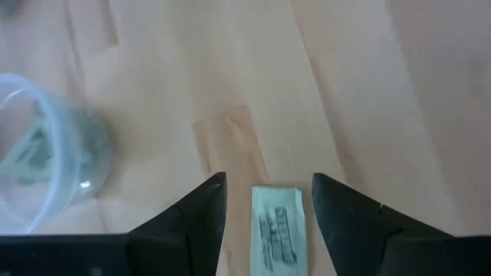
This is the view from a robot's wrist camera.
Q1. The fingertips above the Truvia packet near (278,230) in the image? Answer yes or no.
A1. Yes.

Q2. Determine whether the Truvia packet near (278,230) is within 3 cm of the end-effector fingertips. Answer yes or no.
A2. No.

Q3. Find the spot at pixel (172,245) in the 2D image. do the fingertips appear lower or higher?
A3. Higher.

